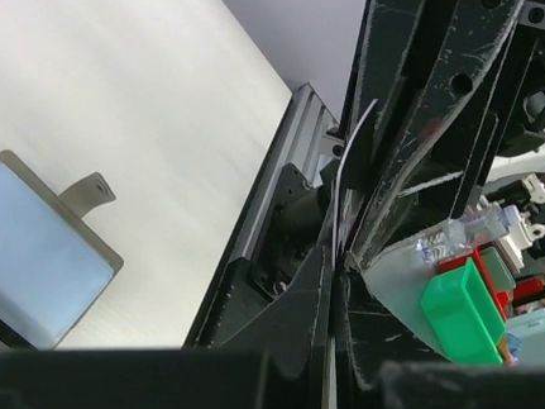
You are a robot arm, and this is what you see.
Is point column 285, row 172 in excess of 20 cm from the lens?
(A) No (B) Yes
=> B
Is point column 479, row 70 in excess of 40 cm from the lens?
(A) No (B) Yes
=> A
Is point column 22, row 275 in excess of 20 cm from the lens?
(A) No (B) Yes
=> B
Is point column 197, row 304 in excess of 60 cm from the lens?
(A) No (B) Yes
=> A
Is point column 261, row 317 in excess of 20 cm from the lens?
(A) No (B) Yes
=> A
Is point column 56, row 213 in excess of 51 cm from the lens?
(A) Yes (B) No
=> B
